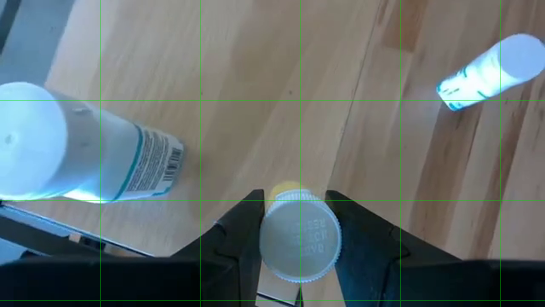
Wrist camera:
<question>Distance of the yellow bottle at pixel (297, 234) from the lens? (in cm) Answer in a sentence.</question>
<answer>The estimated depth of the yellow bottle at pixel (297, 234) from the camera is 8 cm.</answer>
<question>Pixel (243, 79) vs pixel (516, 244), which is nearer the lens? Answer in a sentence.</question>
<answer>In the comparison between pixel (243, 79) and pixel (516, 244), the closer to the camera is pixel (243, 79).</answer>
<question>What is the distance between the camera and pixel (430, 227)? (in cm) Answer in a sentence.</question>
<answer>The camera is separated from pixel (430, 227) by 30 cm.</answer>
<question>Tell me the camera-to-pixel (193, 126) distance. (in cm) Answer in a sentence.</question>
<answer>From where the picture was taken, pixel (193, 126) is about 17 cm away.</answer>
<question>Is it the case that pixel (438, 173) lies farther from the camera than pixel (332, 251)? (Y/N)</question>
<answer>Y</answer>
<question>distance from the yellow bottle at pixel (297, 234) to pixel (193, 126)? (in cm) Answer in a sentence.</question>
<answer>As the crow flies, the yellow bottle at pixel (297, 234) to pixel (193, 126) is 11 cm.</answer>
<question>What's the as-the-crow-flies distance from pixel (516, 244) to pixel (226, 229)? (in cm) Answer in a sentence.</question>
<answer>The estimated distance from pixel (226, 229) to pixel (516, 244) is 35 cm.</answer>
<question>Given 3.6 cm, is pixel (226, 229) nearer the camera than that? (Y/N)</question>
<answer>N</answer>
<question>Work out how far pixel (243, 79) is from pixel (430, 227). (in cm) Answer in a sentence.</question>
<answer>The segment joining pixel (243, 79) and pixel (430, 227) has a length of 26 cm.</answer>
